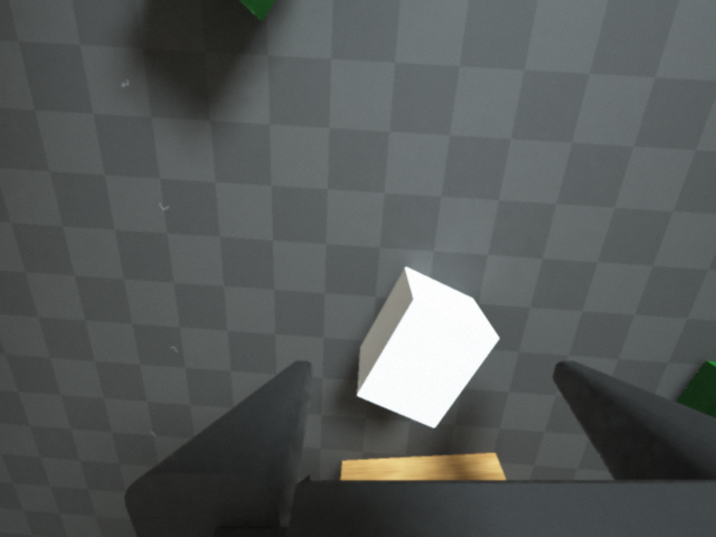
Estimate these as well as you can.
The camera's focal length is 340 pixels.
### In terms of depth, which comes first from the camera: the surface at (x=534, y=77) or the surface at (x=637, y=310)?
the surface at (x=534, y=77)

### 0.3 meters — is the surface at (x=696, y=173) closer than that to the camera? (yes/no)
yes

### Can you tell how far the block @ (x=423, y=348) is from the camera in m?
0.119 meters

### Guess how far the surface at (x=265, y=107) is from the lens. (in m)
0.125 meters

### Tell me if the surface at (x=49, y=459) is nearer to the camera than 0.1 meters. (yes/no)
no

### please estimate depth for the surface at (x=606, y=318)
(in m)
0.148 meters

